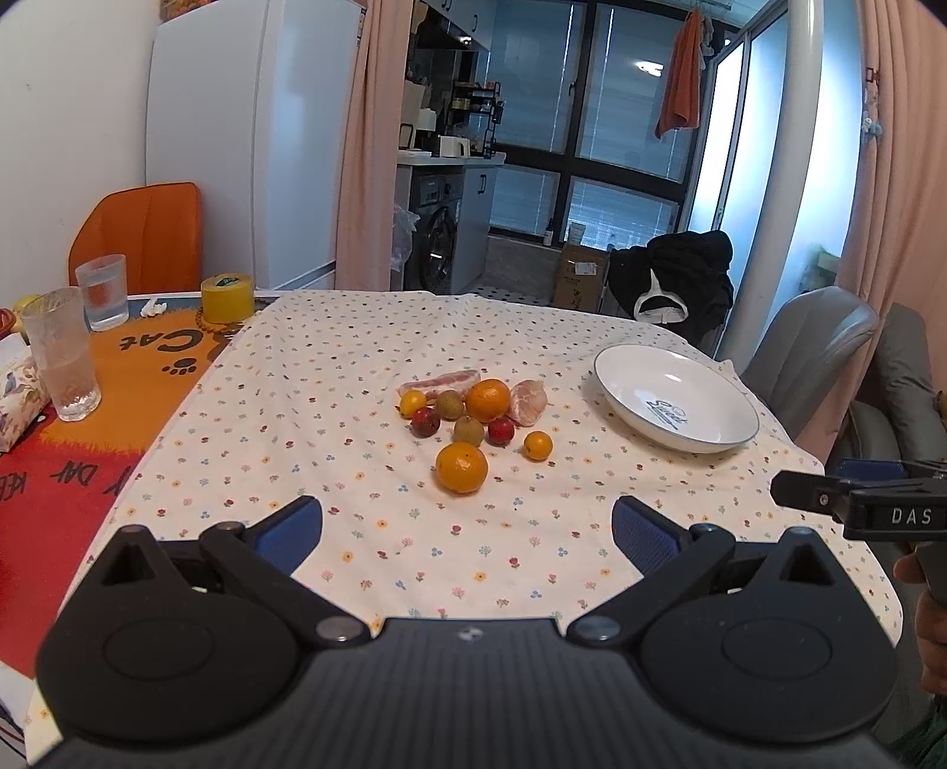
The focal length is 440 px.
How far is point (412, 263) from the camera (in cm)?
184.7
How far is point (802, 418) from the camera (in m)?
0.944
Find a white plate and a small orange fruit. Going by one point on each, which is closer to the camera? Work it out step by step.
White plate: at (669, 396), depth ≈ 51.1 cm
Small orange fruit: at (461, 468), depth ≈ 33.1 cm
Depths: 33.1 < 51.1
Closer to the camera: small orange fruit
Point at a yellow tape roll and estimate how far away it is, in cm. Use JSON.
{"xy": [225, 294], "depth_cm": 53.1}
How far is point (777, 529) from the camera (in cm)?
32.8
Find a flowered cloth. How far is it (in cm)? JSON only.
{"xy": [294, 412], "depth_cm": 39.0}
